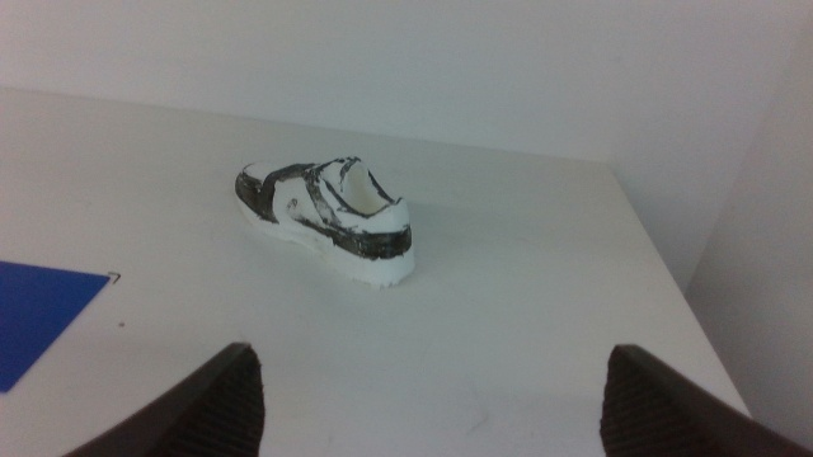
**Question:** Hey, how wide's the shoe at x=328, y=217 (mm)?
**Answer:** Roughly 78 millimeters

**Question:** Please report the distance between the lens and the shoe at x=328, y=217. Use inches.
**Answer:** Roughly 15 inches

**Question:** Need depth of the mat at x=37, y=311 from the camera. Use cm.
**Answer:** Roughly 35 centimeters

